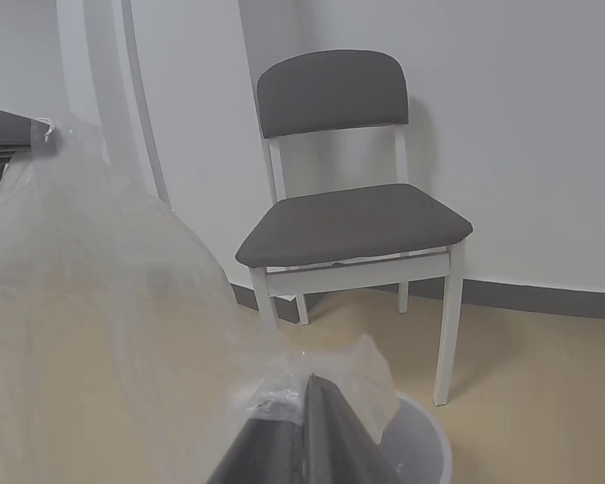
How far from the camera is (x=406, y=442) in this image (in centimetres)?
39.3

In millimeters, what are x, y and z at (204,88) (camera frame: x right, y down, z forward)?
(-308, -476, 826)

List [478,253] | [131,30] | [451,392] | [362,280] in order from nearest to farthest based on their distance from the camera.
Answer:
[362,280] < [451,392] < [478,253] < [131,30]

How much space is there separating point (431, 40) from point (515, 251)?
65.4cm

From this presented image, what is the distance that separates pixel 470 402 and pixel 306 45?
1125 millimetres

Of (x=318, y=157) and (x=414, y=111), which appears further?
(x=318, y=157)

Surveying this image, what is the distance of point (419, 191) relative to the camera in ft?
2.102

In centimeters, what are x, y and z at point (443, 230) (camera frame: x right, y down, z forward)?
(21.8, -1.7, 43.0)

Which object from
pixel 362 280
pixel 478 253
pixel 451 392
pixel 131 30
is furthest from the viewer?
pixel 131 30

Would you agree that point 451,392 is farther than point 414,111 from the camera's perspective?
No

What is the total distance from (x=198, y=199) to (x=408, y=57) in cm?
84.8

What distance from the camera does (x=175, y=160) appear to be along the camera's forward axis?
41.68 inches

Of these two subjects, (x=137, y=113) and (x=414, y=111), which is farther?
(x=137, y=113)

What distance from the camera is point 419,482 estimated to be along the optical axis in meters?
0.352

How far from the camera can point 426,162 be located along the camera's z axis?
32.36 inches

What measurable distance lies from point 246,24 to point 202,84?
239 millimetres

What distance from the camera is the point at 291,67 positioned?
2.235 ft

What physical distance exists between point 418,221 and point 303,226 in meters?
0.202

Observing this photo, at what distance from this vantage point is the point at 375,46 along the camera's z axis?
2.476 feet

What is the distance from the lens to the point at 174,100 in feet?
3.058

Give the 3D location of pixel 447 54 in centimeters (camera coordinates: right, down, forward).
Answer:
(39.6, -50.2, 66.0)

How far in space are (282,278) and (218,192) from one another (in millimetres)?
585

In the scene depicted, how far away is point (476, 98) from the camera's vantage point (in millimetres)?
669
